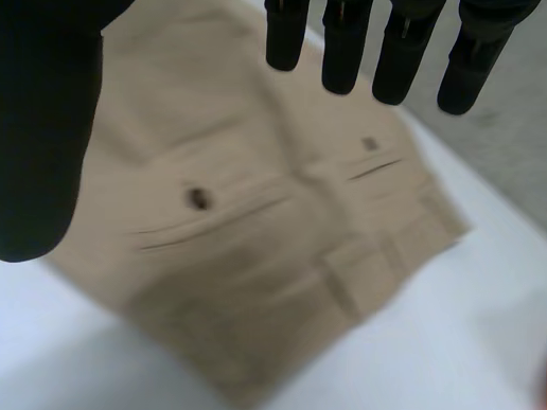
Given the point at (92, 304) and the point at (280, 257), return the one closer to the camera.
That's the point at (92, 304).

Of the two, the point at (203, 364) and the point at (511, 61), which one is farther back?
The point at (511, 61) sits farther back.

which one closer to camera, the point at (481, 290) or the point at (416, 310)?
Looks like the point at (416, 310).

